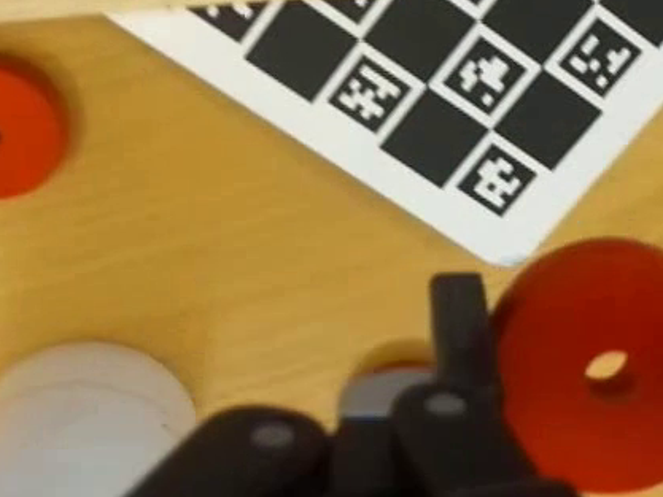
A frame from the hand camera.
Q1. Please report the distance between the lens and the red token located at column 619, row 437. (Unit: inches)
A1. Around 6.6 inches.

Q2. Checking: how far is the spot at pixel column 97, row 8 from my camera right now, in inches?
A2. Roughly 10.1 inches.

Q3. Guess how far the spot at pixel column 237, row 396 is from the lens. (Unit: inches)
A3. Approximately 13.4 inches.

